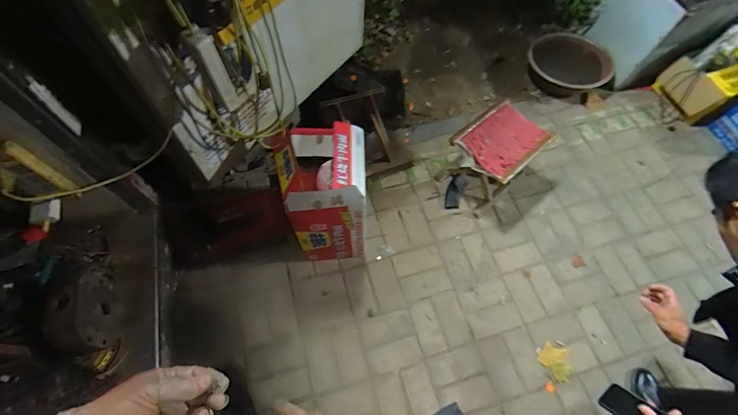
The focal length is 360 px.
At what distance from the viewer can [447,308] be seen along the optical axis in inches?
52.50

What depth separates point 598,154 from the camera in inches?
64.59

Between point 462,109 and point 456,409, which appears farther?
point 462,109

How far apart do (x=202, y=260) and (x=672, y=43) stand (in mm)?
2162

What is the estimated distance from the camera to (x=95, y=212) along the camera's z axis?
1026 millimetres

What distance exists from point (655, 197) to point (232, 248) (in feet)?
5.715

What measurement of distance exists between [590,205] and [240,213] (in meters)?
1.426

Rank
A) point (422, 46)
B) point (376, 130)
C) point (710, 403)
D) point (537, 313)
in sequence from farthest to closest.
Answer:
1. point (422, 46)
2. point (376, 130)
3. point (537, 313)
4. point (710, 403)

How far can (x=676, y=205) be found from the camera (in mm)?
1497

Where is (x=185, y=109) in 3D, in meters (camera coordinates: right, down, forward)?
(-0.467, -0.248, 0.910)

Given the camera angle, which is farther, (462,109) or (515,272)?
(462,109)

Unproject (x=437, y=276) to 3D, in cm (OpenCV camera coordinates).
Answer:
(26.5, 26.7, 138.7)

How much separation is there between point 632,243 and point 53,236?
6.614 ft

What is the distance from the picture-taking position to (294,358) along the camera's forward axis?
1.238 m

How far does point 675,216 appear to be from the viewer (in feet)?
4.808

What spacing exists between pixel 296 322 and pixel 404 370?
41.4 cm

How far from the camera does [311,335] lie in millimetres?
1278

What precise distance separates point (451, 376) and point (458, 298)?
27.2 cm

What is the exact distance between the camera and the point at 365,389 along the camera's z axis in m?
1.189

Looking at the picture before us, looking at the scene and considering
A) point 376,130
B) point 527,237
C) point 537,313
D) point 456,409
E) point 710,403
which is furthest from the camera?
point 376,130

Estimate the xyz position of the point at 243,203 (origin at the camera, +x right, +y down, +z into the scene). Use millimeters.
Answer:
(-472, -15, 1347)

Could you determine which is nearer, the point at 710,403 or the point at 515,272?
the point at 710,403

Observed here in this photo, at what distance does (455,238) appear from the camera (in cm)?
145.7
